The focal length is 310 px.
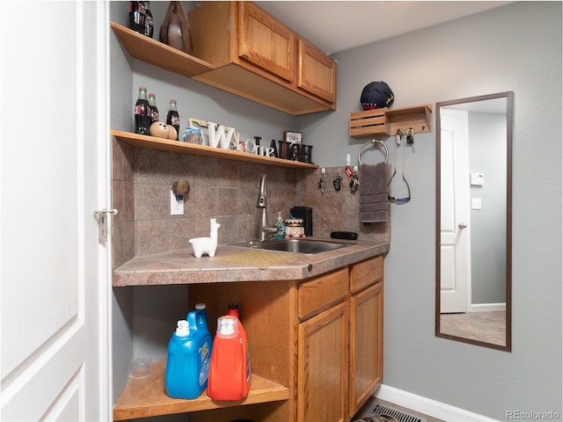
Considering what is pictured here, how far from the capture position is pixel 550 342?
1.64 meters

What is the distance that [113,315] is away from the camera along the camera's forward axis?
3.81ft

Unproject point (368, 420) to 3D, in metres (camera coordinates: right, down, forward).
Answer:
(0.50, 1.21, 1.81)

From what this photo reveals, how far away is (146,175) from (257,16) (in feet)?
3.29

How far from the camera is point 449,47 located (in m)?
1.93

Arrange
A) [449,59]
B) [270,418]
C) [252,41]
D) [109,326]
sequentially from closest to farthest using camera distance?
[109,326]
[270,418]
[252,41]
[449,59]

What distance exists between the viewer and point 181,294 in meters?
1.62

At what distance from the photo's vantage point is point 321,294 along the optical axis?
1.39 metres

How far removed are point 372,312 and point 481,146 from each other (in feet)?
3.86

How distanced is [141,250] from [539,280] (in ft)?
6.70

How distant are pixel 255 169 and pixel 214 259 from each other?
885mm

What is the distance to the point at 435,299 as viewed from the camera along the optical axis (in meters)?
1.96

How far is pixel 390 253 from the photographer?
212 cm

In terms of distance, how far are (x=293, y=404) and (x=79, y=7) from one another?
151cm

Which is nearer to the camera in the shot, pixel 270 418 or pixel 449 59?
pixel 270 418

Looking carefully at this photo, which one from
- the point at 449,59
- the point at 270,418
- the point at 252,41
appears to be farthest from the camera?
the point at 449,59

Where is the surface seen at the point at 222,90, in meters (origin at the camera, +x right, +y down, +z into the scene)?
(-0.36, -0.73, 1.91)

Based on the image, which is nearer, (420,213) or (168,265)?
(168,265)

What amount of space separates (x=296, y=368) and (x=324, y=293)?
331mm

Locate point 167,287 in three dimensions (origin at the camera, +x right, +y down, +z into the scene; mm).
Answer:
(-560, 378, 1547)

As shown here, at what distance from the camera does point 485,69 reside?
1.82 meters

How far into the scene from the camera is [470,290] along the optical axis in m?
1.89

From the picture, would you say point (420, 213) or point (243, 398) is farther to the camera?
point (420, 213)
